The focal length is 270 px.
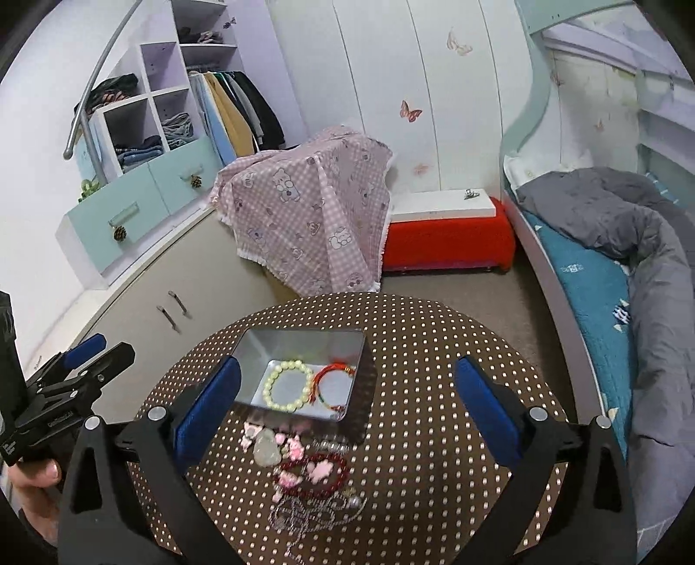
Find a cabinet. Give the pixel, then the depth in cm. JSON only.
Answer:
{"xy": [183, 270], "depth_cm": 81.6}

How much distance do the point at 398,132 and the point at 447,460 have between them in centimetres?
152.0

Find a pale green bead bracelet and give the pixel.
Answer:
(289,391)

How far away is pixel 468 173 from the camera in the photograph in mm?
1348

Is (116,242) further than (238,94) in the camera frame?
No

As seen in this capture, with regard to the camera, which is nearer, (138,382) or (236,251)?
(138,382)

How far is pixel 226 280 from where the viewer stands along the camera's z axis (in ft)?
3.368

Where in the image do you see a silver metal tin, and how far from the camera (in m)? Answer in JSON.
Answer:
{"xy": [348, 339], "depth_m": 0.264}

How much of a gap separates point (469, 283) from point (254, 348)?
1.293 metres

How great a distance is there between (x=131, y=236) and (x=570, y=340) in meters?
1.440

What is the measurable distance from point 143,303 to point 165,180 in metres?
0.480

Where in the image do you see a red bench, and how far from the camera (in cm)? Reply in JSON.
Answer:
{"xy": [448, 244], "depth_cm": 129.4}

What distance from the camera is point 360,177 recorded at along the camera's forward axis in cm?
114.9

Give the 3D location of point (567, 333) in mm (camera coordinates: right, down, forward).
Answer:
(674, 152, 600)

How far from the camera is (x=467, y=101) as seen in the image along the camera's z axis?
3.554 ft

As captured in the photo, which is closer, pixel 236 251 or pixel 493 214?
pixel 236 251

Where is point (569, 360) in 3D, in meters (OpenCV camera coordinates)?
(0.663, 0.229, 0.566)

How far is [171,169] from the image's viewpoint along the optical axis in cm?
82.0

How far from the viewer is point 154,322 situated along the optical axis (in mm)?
695

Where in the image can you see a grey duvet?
(630,244)

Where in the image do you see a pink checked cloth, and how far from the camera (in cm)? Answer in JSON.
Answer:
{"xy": [313, 217], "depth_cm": 94.2}

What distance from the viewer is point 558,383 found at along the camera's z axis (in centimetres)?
75.4

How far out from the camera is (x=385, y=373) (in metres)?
0.282
